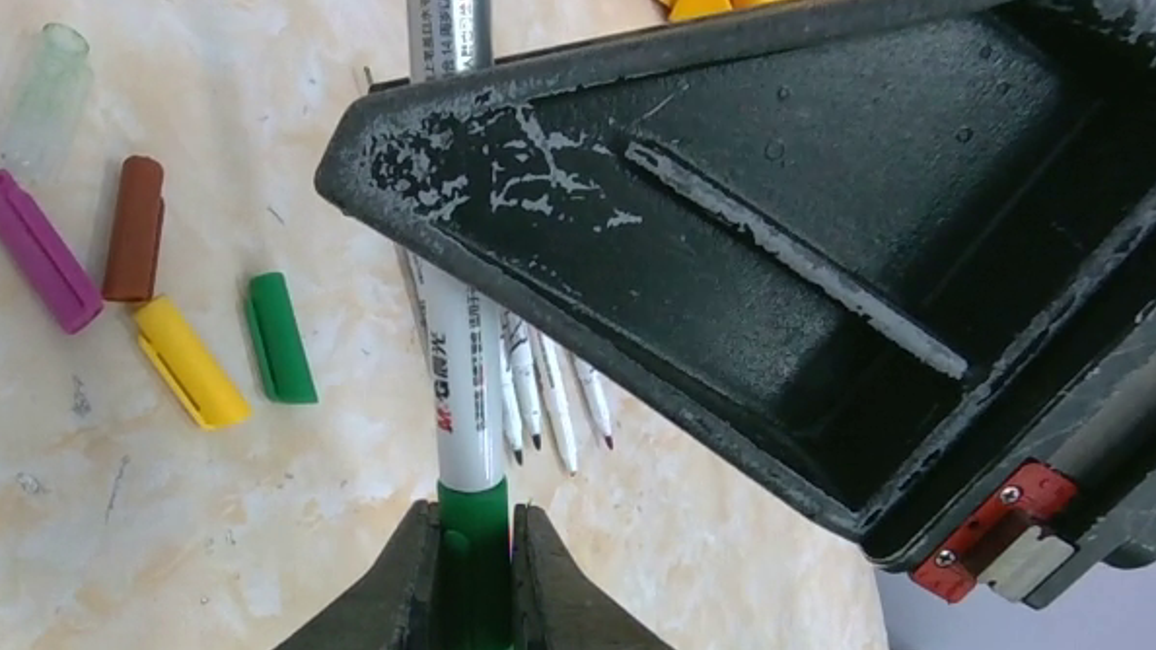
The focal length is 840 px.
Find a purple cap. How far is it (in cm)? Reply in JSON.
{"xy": [49, 265], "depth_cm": 20.7}
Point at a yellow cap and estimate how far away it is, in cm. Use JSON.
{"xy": [170, 343], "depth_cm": 23.0}
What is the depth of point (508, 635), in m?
0.134
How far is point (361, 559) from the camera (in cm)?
28.0
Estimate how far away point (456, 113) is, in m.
0.096
